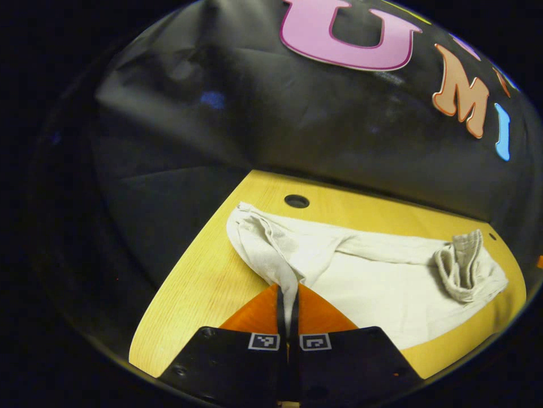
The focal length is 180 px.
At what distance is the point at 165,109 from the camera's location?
0.336m

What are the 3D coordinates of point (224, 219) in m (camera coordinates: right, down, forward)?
(-0.081, 0.028, 0.299)

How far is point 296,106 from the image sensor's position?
13.42 inches

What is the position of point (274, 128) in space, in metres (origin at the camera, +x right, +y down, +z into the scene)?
(0.004, -0.198, 0.388)

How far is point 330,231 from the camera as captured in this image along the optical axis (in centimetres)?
26.5

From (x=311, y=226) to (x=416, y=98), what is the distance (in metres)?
0.419

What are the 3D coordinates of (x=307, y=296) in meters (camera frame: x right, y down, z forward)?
(0.024, 0.076, 0.113)

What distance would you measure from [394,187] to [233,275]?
467 mm

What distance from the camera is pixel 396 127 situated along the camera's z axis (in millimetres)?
312

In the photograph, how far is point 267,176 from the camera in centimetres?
47.4

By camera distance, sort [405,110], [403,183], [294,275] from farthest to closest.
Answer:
[403,183] → [405,110] → [294,275]

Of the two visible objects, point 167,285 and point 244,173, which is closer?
point 167,285

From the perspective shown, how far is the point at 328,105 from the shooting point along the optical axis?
325mm

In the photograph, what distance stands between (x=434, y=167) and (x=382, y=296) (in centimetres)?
43.6

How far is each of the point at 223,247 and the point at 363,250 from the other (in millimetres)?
203

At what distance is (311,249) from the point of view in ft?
0.774

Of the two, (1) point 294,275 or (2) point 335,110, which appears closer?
(1) point 294,275

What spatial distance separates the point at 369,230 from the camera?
0.310m

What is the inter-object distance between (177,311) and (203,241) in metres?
0.125

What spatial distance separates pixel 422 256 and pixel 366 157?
290mm

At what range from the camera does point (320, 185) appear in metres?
0.470

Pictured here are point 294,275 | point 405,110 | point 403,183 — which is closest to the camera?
point 294,275

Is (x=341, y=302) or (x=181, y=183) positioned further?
(x=181, y=183)
